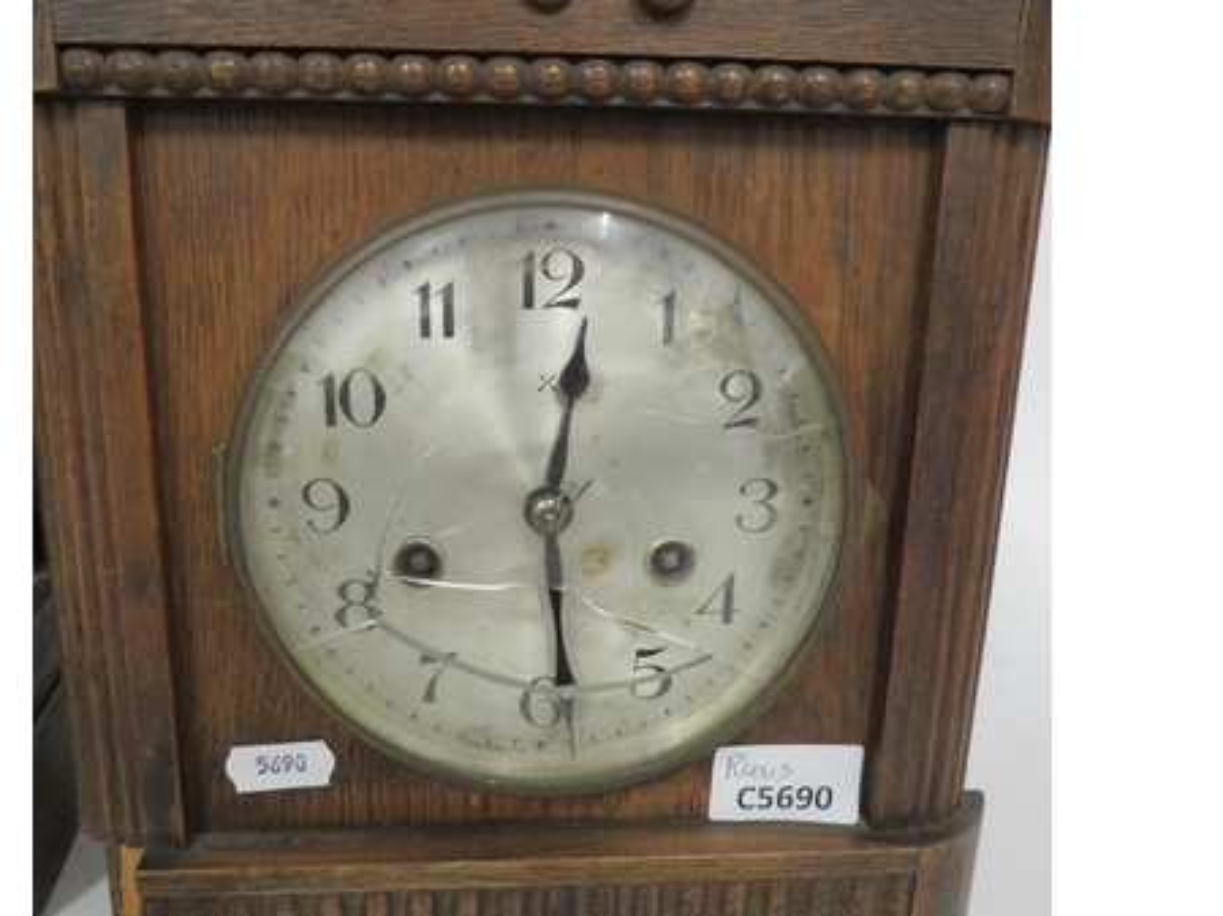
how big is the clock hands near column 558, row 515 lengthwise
12.7cm
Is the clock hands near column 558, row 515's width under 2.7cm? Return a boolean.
true
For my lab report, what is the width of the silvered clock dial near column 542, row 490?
17.7cm
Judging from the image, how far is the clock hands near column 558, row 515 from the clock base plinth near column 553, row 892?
12.1cm
